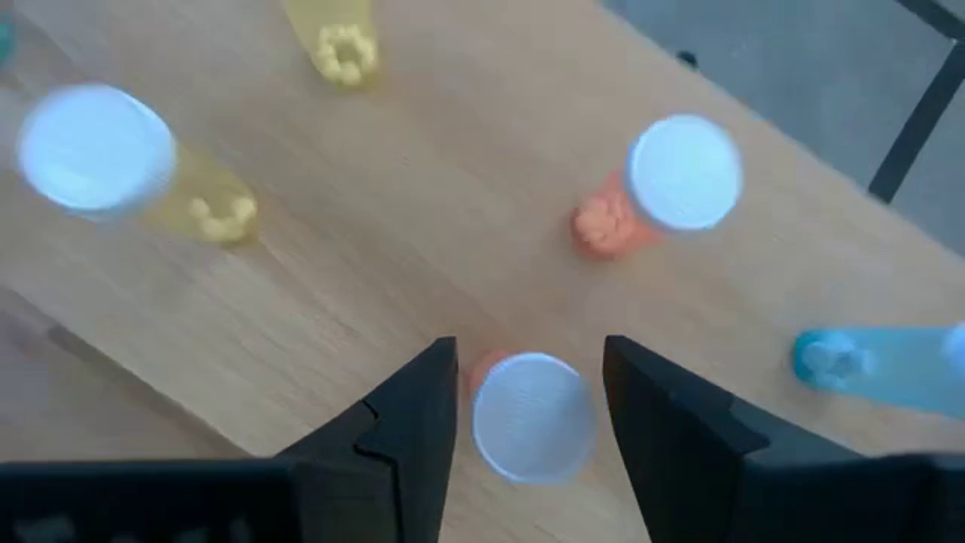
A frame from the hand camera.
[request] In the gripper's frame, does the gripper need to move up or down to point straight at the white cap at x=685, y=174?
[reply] up
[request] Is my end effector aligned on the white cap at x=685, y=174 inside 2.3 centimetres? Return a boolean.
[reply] false
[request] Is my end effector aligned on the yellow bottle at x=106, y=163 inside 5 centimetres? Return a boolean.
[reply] false
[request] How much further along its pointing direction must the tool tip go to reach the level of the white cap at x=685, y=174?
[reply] 15 millimetres
